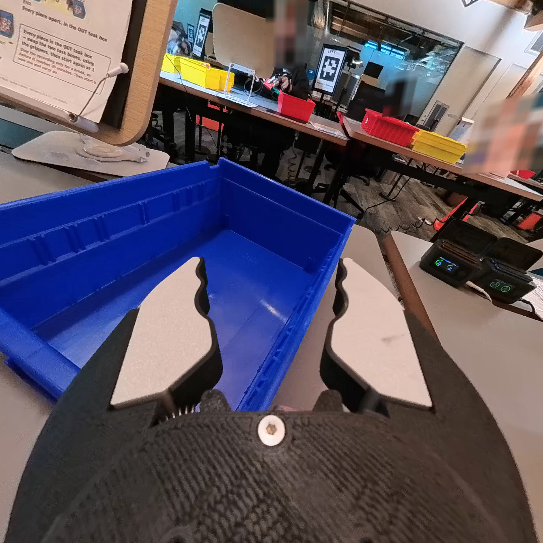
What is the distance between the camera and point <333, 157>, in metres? Around 1.81 m.
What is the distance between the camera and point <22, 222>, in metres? Around 0.17 m.
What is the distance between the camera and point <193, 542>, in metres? Around 0.04 m.
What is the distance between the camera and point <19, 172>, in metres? Around 0.35 m.
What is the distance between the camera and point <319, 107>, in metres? Around 2.53 m.
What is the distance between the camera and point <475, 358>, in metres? Around 0.29 m.
